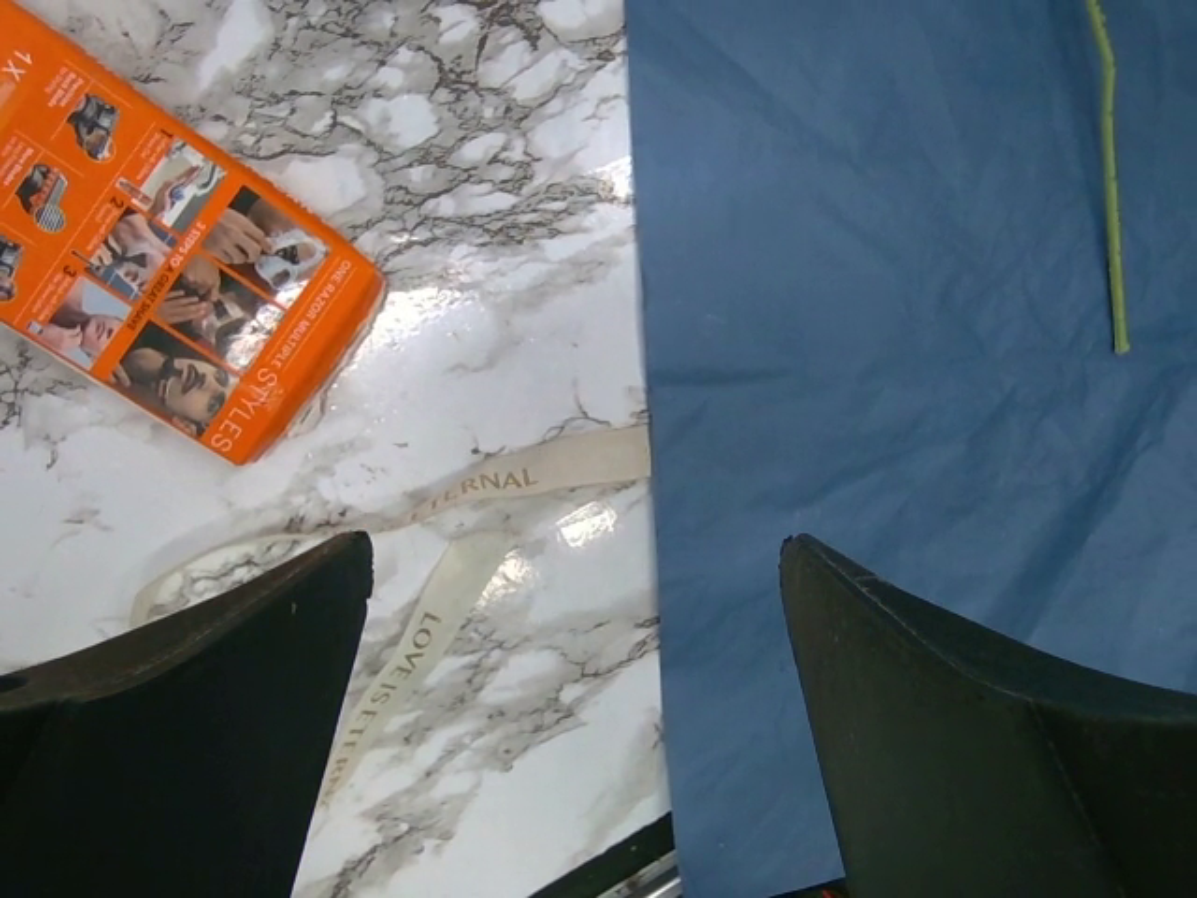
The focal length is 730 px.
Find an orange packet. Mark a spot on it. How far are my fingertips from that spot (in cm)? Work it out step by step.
Where the fingertips would meet: at (571, 550), depth ≈ 14.9 cm
Orange packet: at (159, 266), depth ≈ 27.9 cm
Ahead = object depth - fingertip depth = 27.9 - 14.9 = 13.0 cm
Right of the fingertips ≈ -16.4 cm
Down from the fingertips ≈ -9.2 cm
Total distance = sqrt(ahead^2 + right^2 + down^2) = sqrt(13.0^2 + (-16.4)^2 + (-9.2)^2) = 22.9 cm
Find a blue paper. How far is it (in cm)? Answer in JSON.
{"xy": [887, 378], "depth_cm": 37.0}
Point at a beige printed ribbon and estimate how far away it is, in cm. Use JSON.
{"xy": [601, 457], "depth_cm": 34.9}
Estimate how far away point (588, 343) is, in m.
0.340
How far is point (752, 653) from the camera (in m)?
0.382
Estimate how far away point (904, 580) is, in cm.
39.1
